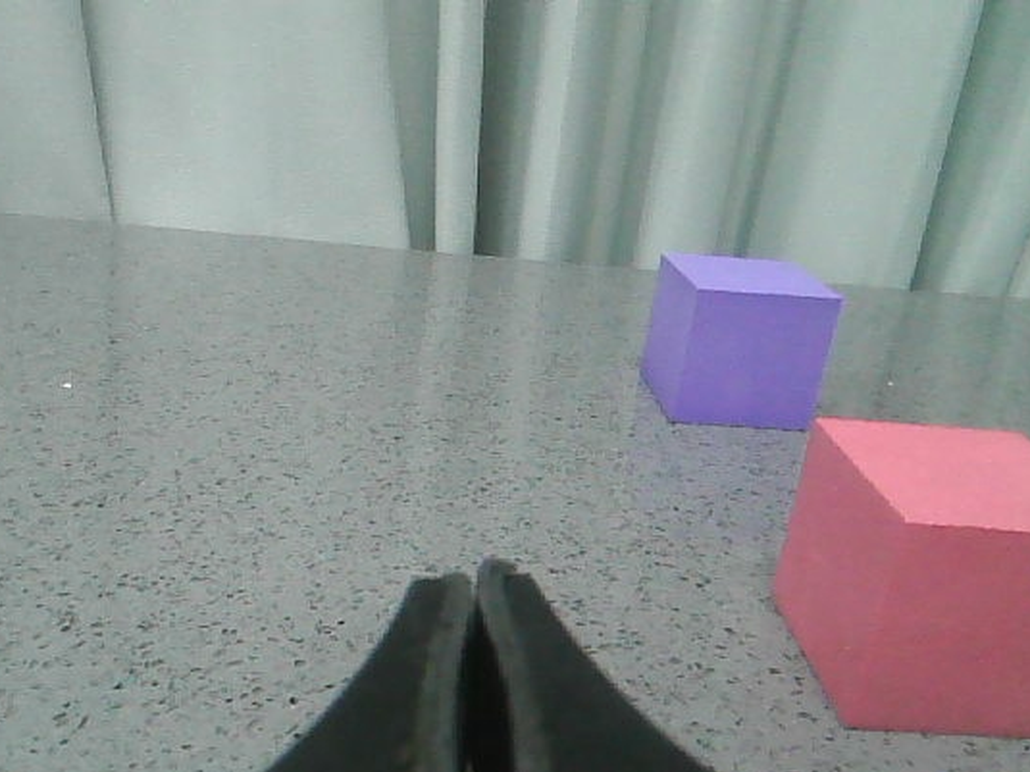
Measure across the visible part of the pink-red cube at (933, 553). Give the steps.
Physical span ~ 8.1 cm
Edges: (924, 729), (941, 426)
Span in the image = sqrt((941 - 924)**2 + (729 - 426)**2) = 303 px
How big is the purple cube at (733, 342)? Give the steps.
Physical span ~ 7.8 cm
Edges: (651, 327), (825, 359)
Span in the image = sqrt((825 - 651)**2 + (359 - 327)**2) = 177 px
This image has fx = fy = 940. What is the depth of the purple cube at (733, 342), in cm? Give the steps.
Depth = focal length * physical span / span in the image = 940 * 7.8 / 177 = 41.4 cm
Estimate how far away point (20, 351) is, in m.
0.411
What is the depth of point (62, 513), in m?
0.294
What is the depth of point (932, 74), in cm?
60.4
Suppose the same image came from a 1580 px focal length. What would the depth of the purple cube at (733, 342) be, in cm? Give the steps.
Depth = focal length * physical span / span in the image = 1580 * 7.8 / 177 = 69.6 cm
